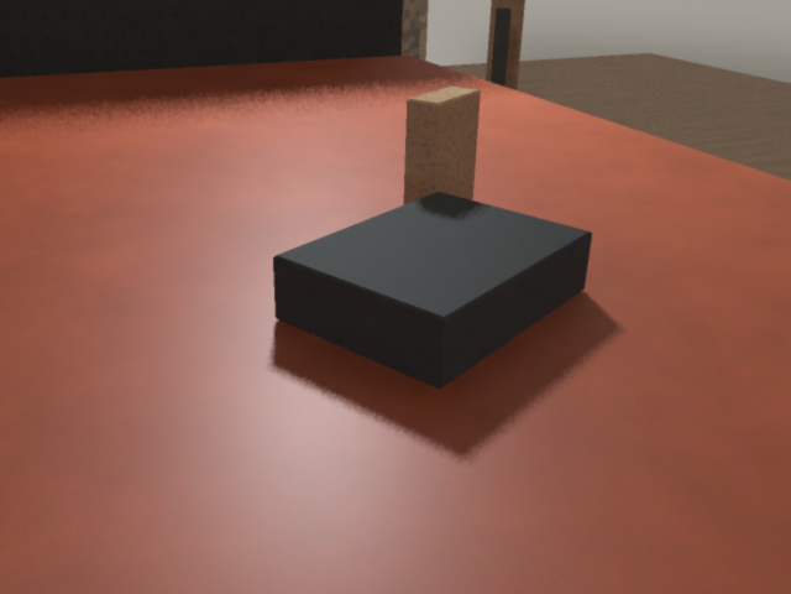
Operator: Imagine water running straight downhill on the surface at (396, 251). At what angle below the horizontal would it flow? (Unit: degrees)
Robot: Around 0°.
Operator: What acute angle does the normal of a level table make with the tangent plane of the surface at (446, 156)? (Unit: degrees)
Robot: Around 0°.
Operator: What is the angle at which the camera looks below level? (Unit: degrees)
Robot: Around 25°.
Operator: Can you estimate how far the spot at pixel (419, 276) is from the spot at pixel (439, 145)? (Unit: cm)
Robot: Around 9 centimeters.
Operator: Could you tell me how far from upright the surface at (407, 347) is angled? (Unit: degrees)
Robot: Around 0°.
